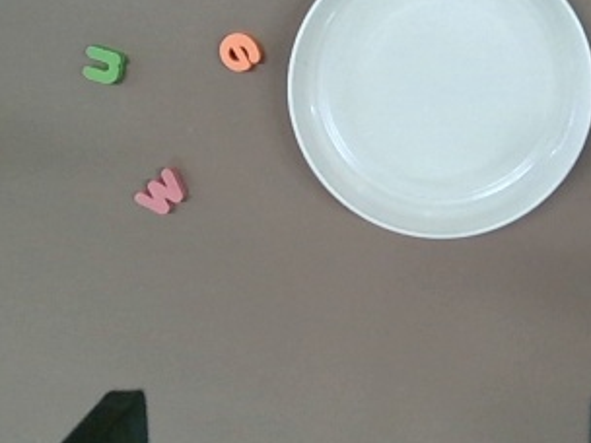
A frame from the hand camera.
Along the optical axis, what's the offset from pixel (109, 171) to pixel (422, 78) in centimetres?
-7.8
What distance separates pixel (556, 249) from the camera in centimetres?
52.0
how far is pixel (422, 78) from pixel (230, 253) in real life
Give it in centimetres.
19.4
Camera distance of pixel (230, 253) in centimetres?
57.3
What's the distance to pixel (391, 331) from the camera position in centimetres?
57.0
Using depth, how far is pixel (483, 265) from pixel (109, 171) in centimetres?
27.7
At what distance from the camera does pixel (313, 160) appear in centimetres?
51.0
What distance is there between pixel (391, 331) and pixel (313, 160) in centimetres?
15.0
